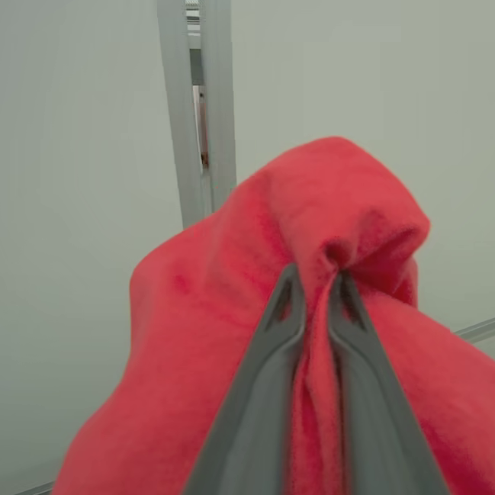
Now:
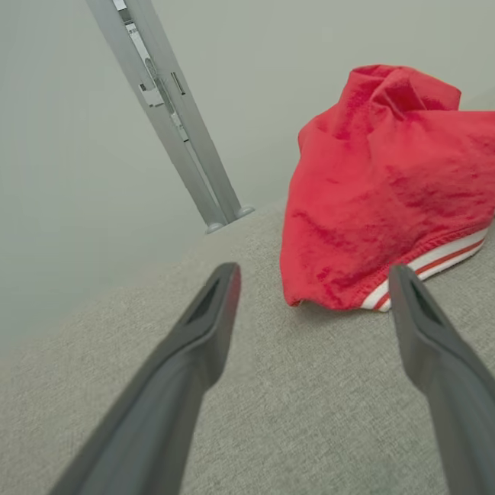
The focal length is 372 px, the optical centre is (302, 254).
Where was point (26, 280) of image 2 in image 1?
out of view
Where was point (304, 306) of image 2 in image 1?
out of view
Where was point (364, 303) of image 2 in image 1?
out of view
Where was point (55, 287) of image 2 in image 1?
[22, 396]
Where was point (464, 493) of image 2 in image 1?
on the gripper
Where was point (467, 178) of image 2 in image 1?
out of view
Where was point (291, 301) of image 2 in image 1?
out of view
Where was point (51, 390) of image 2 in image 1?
out of view
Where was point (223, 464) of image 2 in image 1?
out of view
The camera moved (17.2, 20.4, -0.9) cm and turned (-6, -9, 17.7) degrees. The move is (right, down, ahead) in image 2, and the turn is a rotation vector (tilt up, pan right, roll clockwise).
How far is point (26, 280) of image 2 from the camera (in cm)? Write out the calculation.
Match in image 1: out of view, so can't triangulate
Depth ≈ 61.2 cm
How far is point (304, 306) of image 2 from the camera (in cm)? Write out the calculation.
Match in image 1: out of view, so can't triangulate
Depth ≈ 25.5 cm
